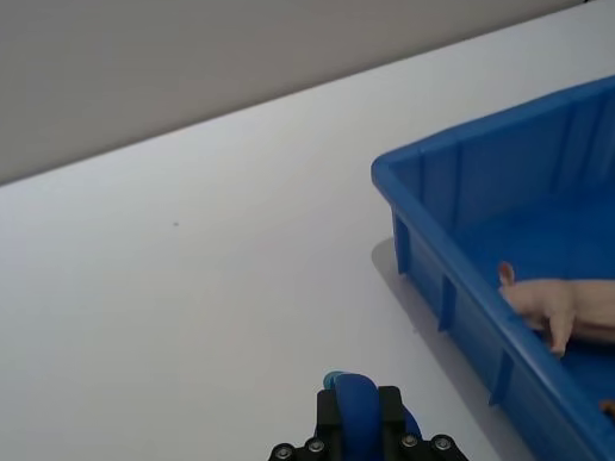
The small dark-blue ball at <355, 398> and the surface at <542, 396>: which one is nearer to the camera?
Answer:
surface at <542, 396>
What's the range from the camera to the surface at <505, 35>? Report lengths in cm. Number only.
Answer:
48.3
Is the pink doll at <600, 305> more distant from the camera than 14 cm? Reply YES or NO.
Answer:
YES
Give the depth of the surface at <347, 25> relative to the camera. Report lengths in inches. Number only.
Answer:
17.5
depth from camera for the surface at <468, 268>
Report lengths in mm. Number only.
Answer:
175
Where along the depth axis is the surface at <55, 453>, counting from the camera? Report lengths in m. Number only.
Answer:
0.228
